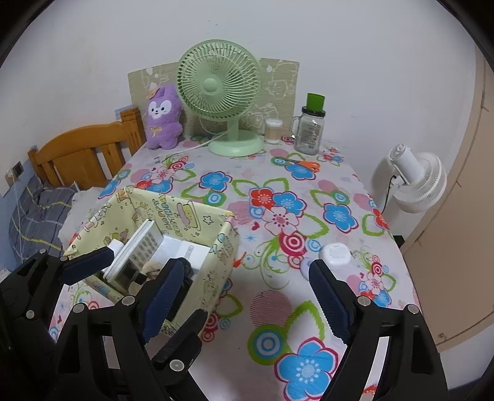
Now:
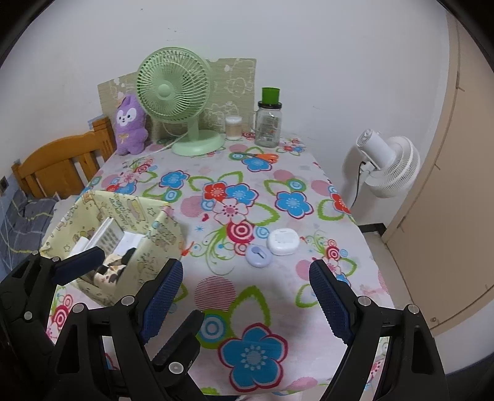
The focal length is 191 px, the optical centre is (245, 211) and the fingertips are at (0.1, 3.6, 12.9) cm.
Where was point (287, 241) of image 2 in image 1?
[341, 256]
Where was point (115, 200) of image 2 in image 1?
[159, 202]
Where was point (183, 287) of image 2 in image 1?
[237, 302]
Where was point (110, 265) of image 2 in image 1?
[149, 273]
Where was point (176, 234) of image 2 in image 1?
[234, 245]
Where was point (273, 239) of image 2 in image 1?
[328, 254]
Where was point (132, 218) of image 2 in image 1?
[179, 223]
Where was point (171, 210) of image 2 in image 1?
[234, 221]
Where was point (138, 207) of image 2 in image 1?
[191, 213]
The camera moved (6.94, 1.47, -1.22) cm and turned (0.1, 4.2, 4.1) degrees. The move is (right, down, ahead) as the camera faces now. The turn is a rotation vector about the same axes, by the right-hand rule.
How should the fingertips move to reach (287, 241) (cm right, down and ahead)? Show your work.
Same point in image 1: (341, 256)
Lens distortion: too large to triangulate
Depth by eye ~ 29.0 cm
Right of the camera ~ 6.6 cm
Down from the camera ~ 4.7 cm
Offset = (right, down, depth) - fingertips = (6.6, 4.7, 29.0) - (0.1, 3.6, 12.9) = (6.5, 1.1, 16.1) cm
Between the fingers? no
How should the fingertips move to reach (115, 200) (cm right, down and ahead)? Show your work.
Same point in image 1: (159, 202)
Lens distortion: too large to triangulate
Depth by eye ~ 25.2 cm
Right of the camera ~ -20.8 cm
Down from the camera ~ -1.8 cm
Offset = (right, down, depth) - fingertips = (-20.8, -1.8, 25.2) - (0.1, 3.6, 12.9) = (-20.9, -5.4, 12.3) cm
Between the fingers? no
